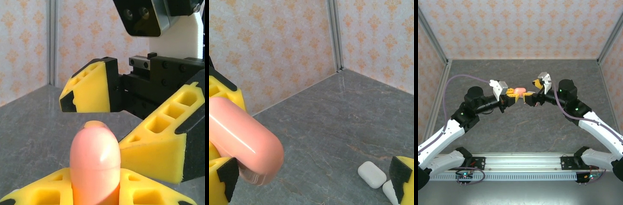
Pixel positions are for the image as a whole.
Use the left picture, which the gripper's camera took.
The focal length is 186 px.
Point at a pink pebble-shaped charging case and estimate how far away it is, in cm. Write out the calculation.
Location: (95, 162)
Endpoints: (70, 172), (120, 172)
Size in pixels = 120 - 70 = 50 px
Physical size ≈ 1.9 cm
Depth = focal length · physical size / size in pixels = 186 · 1.9 / 50 = 7.1 cm
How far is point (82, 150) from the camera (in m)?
0.070
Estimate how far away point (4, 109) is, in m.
0.672
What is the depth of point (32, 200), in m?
0.064
